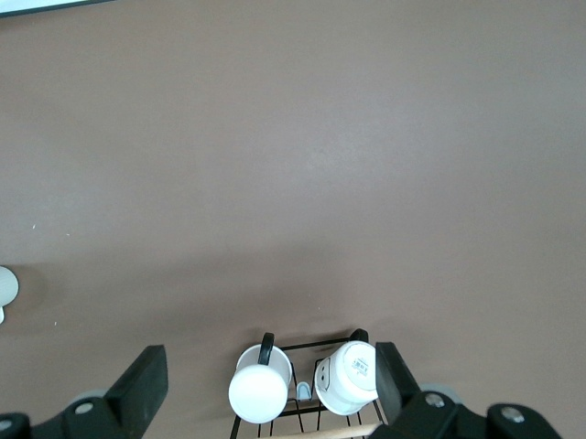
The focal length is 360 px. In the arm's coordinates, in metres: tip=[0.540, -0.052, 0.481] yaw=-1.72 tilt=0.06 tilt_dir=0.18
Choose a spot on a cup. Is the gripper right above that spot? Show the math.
Cup: pixel (259, 384)
Going straight down, the gripper lands at: (292, 237)
Error right in the picture ≈ -0.047 m
Error up in the picture ≈ -0.198 m
Picture right, in the arm's axes = (cos(yaw), sin(yaw)) = (cos(-1.72), sin(-1.72)) = (-0.149, -0.989)
Picture up, in the arm's axes = (-sin(yaw), cos(yaw)) = (0.989, -0.149)
Move = error right × picture right + error up × picture up = -0.047 × (-0.149, -0.989) + (-0.198) × (0.989, -0.149) = (-0.189, 0.076) m
Goal = tip + move = (0.540, -0.052) + (-0.189, 0.076) = (0.351, 0.024) m
Distance to move = √((-0.189)² + 0.076²) = 0.204 m
Lined up (within 0.02 m)? 0.204 ≥ 0.02, so no
